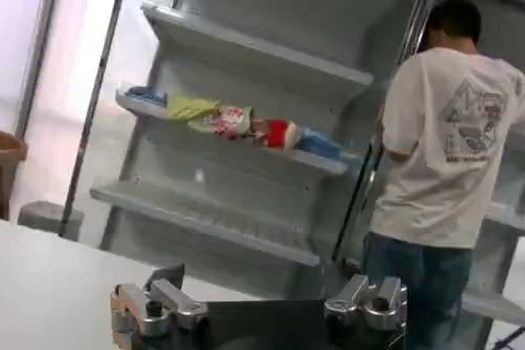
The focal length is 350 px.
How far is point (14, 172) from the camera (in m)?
1.64
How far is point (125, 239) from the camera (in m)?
1.67
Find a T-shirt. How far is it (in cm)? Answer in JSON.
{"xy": [459, 95], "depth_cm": 100.8}
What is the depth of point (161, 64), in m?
1.61
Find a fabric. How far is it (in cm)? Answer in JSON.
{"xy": [432, 269], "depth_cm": 107.8}
